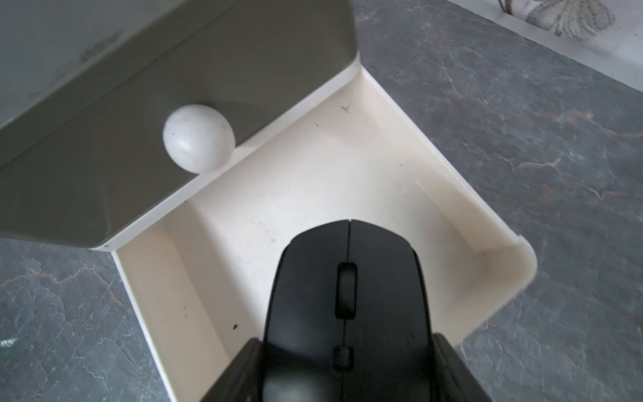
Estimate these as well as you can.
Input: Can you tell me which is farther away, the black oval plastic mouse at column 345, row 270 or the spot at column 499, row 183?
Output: the spot at column 499, row 183
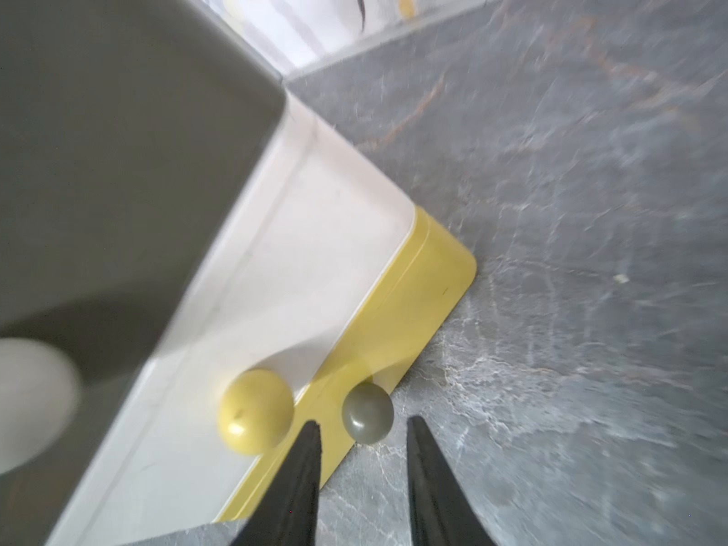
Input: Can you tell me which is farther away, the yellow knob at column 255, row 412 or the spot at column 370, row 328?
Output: the spot at column 370, row 328
